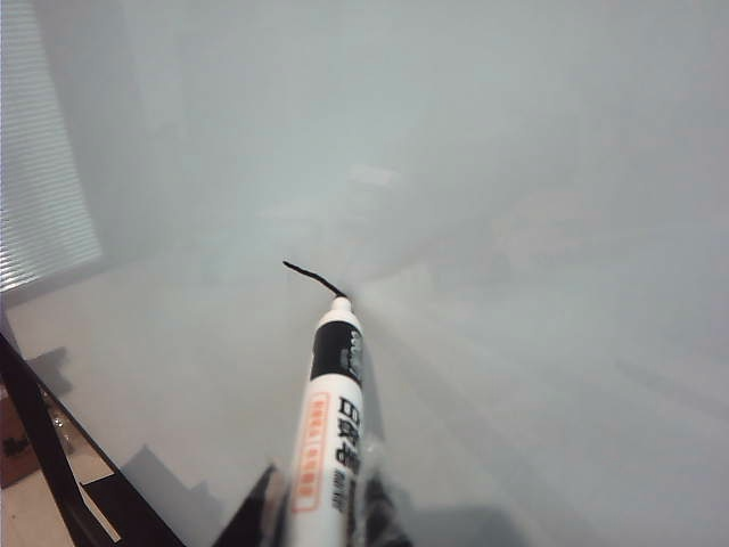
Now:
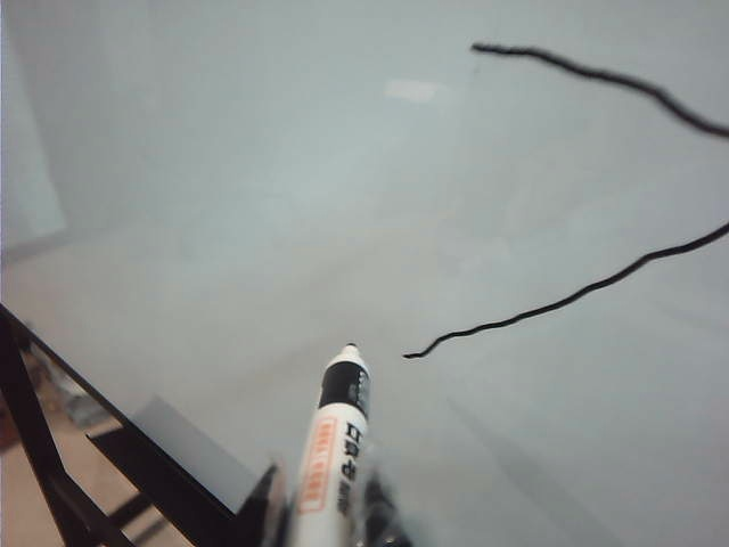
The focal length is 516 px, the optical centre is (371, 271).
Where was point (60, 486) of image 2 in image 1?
[78, 515]
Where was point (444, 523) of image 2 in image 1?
out of view
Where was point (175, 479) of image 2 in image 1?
[154, 527]
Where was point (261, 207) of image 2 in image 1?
[185, 324]
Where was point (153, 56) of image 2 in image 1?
[101, 195]
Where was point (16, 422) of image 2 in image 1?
[37, 453]
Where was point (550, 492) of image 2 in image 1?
out of view
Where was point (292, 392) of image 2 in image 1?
[226, 470]
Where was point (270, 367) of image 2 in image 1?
[209, 447]
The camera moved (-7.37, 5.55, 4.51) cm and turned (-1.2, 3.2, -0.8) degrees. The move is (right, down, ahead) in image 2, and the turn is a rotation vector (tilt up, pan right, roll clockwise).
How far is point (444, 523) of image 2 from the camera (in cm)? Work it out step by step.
Match in image 1: out of view, so can't triangulate
Depth by eye ≈ 25.5 cm
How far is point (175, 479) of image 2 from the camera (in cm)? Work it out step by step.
Match in image 1: (154, 527)
Lens distortion: small
Without the rotation = (154, 527) rotated by (1.2, -3.2, 0.8) degrees = (118, 517)
Parallax in x = 118 - 175 = -57 px
Pixels from centre = 118 - 371 = -253 px
Depth = (focal length * move right - pixels from centre * move ahead) / parallax = (516 * (-7.37) - (-253) * 4.51) / (-57) = (-3802.92 - (-1141.03)) / (-57) = -2661.89 / (-57) = 46.7 cm
